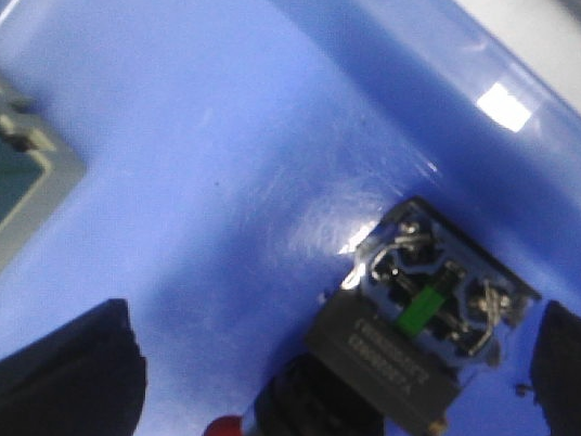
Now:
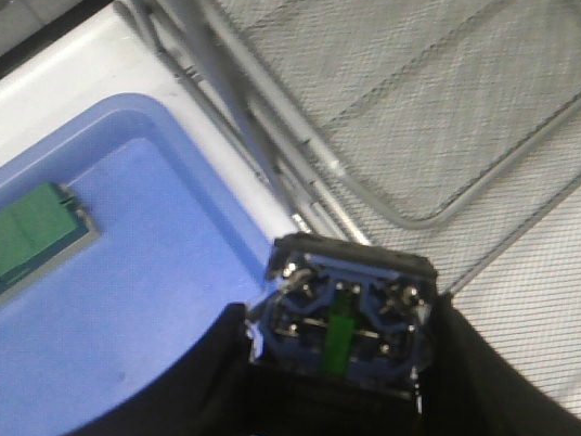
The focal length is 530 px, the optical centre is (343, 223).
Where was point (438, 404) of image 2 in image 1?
on the gripper
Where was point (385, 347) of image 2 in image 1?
moved
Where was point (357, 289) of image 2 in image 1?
moved
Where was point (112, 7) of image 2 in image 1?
out of view
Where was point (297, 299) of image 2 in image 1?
moved
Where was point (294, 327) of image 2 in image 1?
moved
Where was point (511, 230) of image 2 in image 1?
out of view
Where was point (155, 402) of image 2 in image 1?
on the gripper
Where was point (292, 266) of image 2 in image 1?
moved
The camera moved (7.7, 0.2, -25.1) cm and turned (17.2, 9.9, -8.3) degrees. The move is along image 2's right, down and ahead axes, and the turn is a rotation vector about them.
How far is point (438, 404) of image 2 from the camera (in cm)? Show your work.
In image 1: it moves with the camera, so can't triangulate
Depth ~ 10.5 cm
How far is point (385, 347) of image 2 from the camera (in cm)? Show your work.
In image 1: it moved, so can't triangulate
Depth ~ 10.7 cm
